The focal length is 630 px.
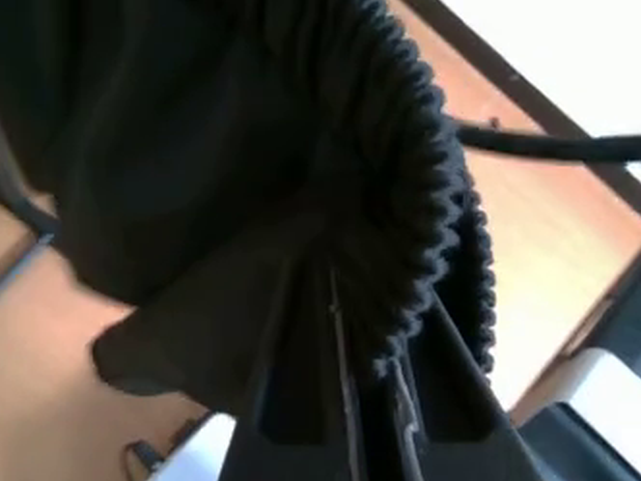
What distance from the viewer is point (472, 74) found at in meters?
1.65

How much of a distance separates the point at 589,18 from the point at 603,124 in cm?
27.9

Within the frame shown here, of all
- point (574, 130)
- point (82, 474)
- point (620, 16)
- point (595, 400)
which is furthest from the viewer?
point (574, 130)

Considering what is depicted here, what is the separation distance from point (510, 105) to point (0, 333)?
51.20 inches

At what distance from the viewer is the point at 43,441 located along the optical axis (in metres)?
1.11

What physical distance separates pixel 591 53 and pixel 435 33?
387 millimetres

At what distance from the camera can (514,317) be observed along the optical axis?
146.6cm

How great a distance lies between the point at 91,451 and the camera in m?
1.13

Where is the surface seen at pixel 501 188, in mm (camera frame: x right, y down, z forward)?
(439, -126, 1574)

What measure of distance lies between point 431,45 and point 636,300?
1297 millimetres

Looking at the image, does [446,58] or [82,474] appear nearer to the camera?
[82,474]

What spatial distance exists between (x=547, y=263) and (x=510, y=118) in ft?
1.25

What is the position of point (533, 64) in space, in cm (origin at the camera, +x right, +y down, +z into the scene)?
(51.2, -42.2, 156.9)

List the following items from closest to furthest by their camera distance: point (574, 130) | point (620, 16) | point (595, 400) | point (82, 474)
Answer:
point (595, 400), point (82, 474), point (620, 16), point (574, 130)

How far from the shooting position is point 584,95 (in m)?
1.55

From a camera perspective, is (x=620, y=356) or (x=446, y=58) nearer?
(x=620, y=356)

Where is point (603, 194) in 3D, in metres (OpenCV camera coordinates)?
(0.724, -0.117, 1.656)

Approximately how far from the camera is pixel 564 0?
1.41 m

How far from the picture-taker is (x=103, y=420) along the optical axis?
1150mm

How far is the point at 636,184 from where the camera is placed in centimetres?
162.2

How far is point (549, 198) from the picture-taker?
160.3 centimetres

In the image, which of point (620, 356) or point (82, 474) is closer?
point (620, 356)

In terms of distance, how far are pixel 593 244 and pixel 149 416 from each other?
113.5cm
